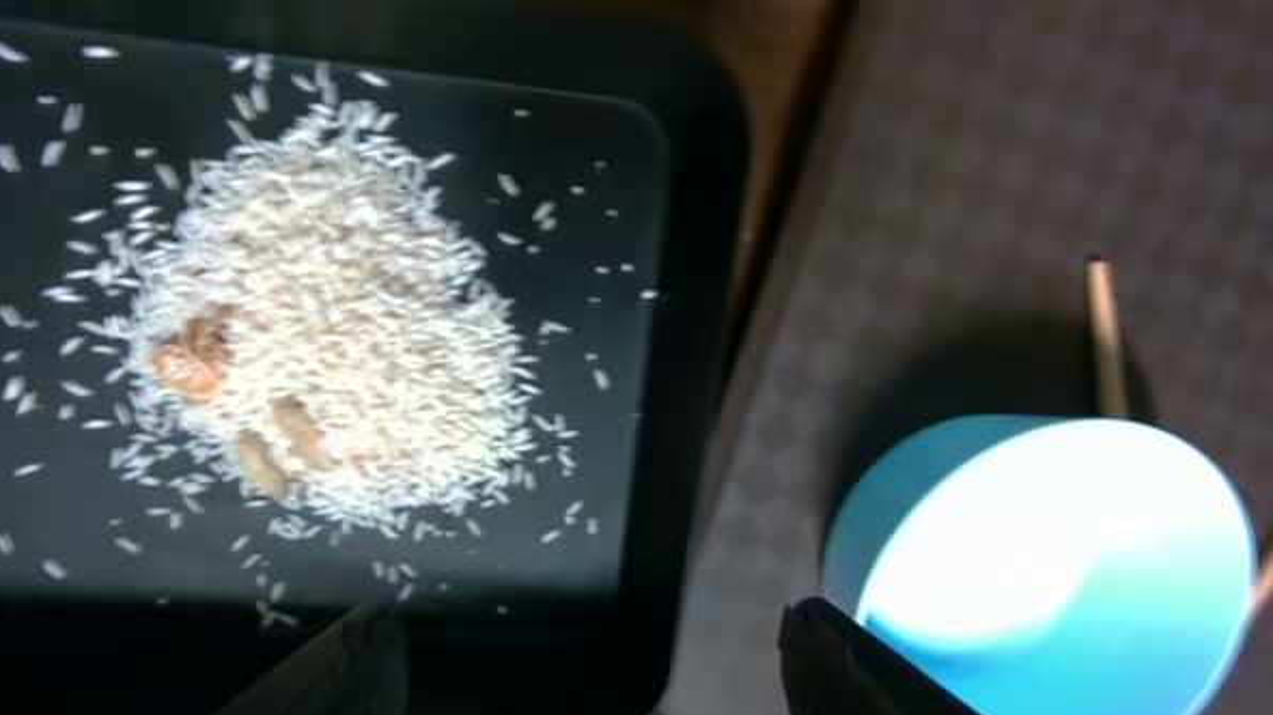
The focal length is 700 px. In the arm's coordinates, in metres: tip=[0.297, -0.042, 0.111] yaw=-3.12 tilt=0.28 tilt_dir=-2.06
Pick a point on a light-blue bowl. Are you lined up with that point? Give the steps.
Light-blue bowl: pixel (1041, 556)
Going straight down, the gripper lands at: (532, 420)
Gap right in the picture ≈ 0.173 m
Gap up in the picture ≈ -0.052 m
Picture right, in the arm's axes = (cos(yaw), sin(yaw)) = (cos(-3.12), sin(-3.12)) = (-1.000, -0.022)
Picture up, in the arm's axes = (-sin(yaw), cos(yaw)) = (0.022, -1.000)
Move = gap right × picture right + gap up × picture up = 0.173 × (-1.000, -0.022) + (-0.052) × (0.022, -1.000) = (-0.174, 0.048) m
Target = tip + move = (0.297, -0.042) + (-0.174, 0.048) = (0.123, 0.006) m
Length of the move = √((-0.174)² + 0.048²) = 0.180 m
Lined up (within 0.02 m)? 0.180 ≥ 0.02, so no
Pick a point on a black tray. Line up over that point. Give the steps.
Black tray: pixel (39, 660)
Going straight down, the gripper lands at: (532, 420)
Gap right in the picture ≈ -0.141 m
Gap up in the picture ≈ -0.065 m
Picture right, in the arm's axes = (cos(yaw), sin(yaw)) = (cos(-3.12), sin(-3.12)) = (-1.000, -0.022)
Picture up, in the arm's axes = (-sin(yaw), cos(yaw)) = (0.022, -1.000)
Move = gap right × picture right + gap up × picture up = -0.141 × (-1.000, -0.022) + (-0.065) × (0.022, -1.000) = (0.140, 0.068) m
Target = tip + move = (0.297, -0.042) + (0.140, 0.068) = (0.437, 0.026) m
Length of the move = √(0.140² + 0.068²) = 0.156 m
Already lined up (within 0.02 m)? 0.156 ≥ 0.02, so no
